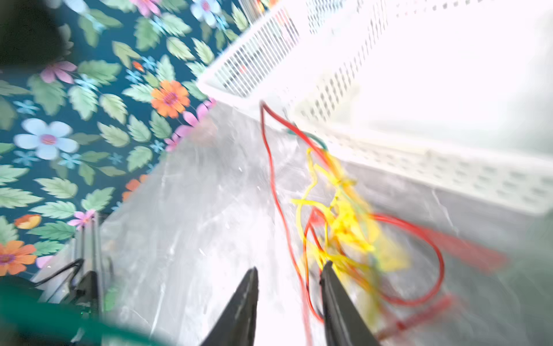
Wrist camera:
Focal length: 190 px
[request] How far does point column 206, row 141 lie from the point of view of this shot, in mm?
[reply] 497 mm.
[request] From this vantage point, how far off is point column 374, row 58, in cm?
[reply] 37.3 cm.
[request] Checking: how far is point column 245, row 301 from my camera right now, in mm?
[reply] 79 mm.
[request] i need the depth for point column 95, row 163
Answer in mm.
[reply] 516 mm.
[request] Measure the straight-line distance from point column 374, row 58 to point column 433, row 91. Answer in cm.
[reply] 14.2 cm.
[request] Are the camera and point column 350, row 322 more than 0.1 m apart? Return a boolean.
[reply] False
